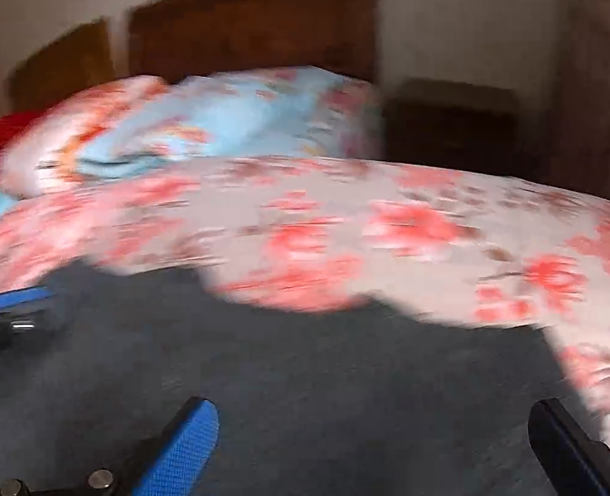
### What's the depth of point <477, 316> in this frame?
Around 21.9 cm

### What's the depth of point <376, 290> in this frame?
Around 25.1 cm

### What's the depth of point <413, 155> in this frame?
Around 142.2 cm

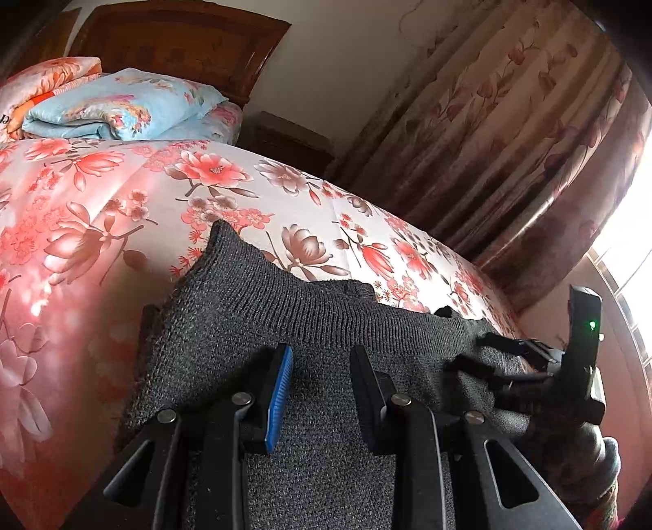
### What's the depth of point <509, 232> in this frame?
Around 50.9 cm

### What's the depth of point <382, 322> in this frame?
Around 17.9 cm

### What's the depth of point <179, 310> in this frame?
Around 9.9 cm

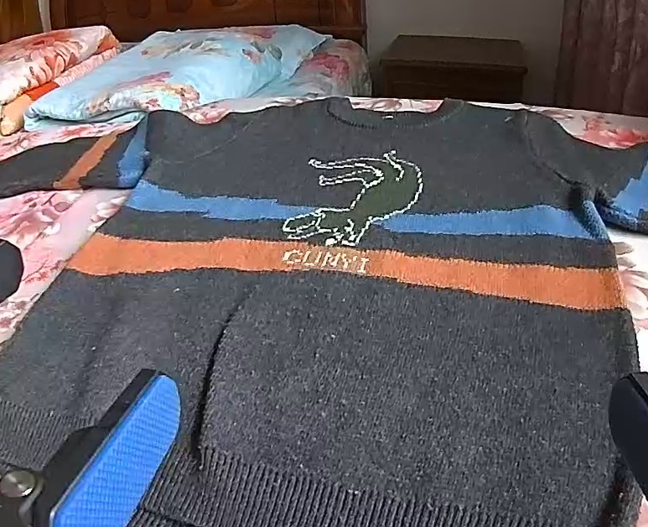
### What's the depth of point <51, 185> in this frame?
Around 52.2 cm

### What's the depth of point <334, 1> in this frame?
Around 174.2 cm

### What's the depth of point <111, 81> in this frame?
Around 118.2 cm

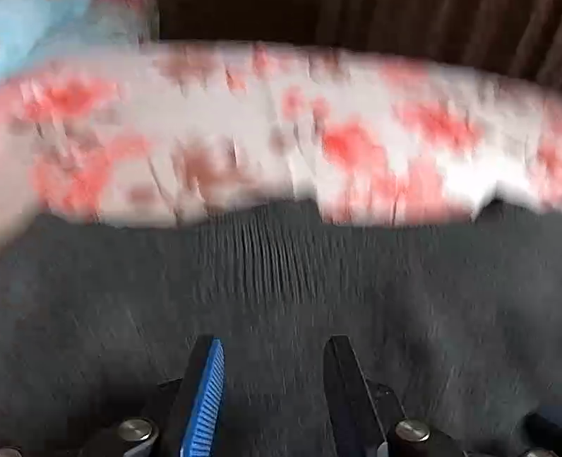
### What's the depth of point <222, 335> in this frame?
Around 16.0 cm

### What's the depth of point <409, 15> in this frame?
Around 107.0 cm

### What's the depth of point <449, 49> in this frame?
Around 91.5 cm

